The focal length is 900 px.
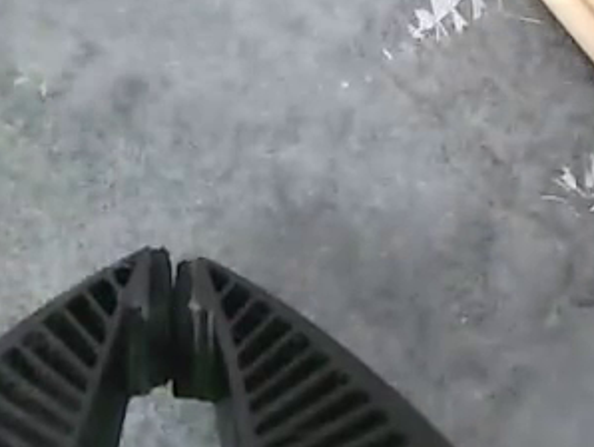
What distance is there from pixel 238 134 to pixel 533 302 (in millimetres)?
60

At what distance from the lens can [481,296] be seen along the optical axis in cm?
16.7

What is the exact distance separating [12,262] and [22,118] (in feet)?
0.083

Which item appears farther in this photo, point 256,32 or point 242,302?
point 256,32

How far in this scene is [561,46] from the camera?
174 mm

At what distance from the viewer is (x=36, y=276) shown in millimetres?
155

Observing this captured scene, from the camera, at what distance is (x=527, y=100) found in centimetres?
17.2

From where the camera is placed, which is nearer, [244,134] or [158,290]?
[158,290]

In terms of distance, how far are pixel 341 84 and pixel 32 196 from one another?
60 mm

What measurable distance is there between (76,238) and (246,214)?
0.030m

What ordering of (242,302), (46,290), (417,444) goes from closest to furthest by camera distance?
1. (417,444)
2. (242,302)
3. (46,290)

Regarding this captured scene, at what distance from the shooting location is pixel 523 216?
0.557ft

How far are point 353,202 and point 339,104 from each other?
1.8 cm

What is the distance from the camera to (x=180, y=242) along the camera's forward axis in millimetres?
159

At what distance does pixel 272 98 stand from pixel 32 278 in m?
0.053

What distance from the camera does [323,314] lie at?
0.162 m

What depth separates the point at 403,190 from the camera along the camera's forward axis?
16.7cm

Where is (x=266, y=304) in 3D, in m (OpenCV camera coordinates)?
(-0.004, 0.010, 0.120)

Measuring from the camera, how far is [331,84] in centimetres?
16.7

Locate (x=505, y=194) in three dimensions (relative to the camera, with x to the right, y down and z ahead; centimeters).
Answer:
(3.8, -0.6, 17.0)

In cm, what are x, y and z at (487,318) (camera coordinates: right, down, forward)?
(3.3, 1.6, 16.7)

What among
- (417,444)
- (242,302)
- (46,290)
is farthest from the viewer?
(46,290)

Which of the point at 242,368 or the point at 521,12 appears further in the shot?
the point at 521,12
